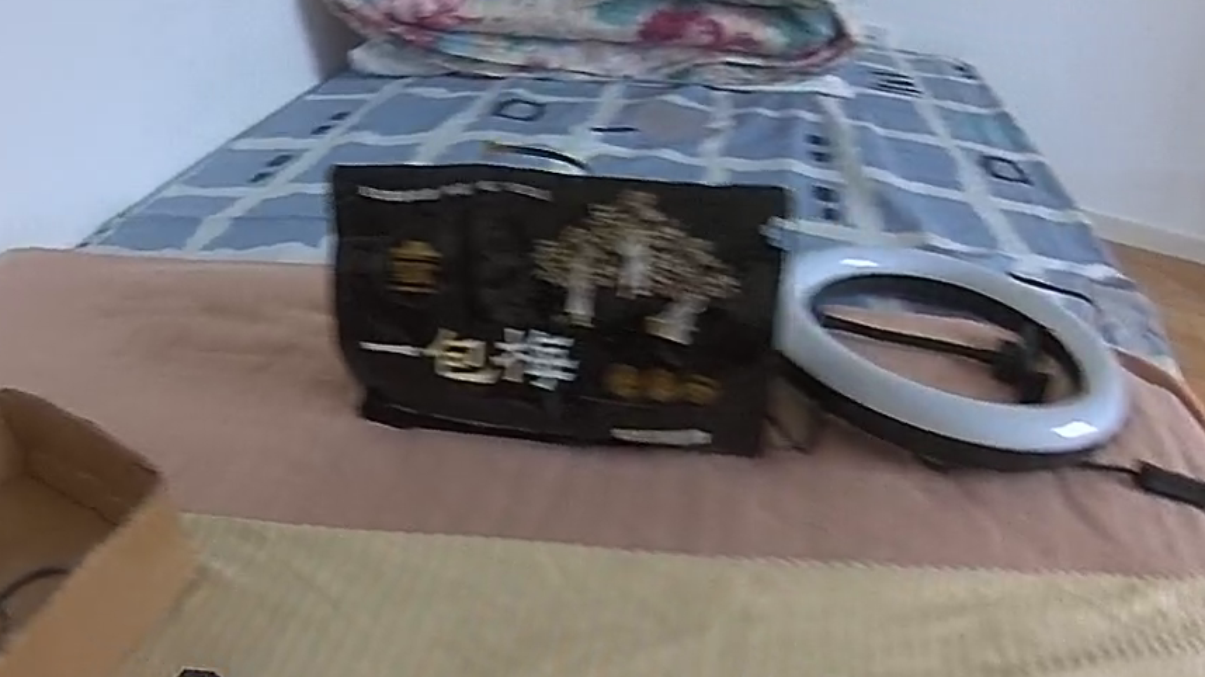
- Would rotating the camera to the left push the cardboard box @ column 13, row 483 further from the centre of view?
= no
- Suppose the right side of the image were blacked out. Would the cardboard box @ column 13, row 483 be hidden?
= no
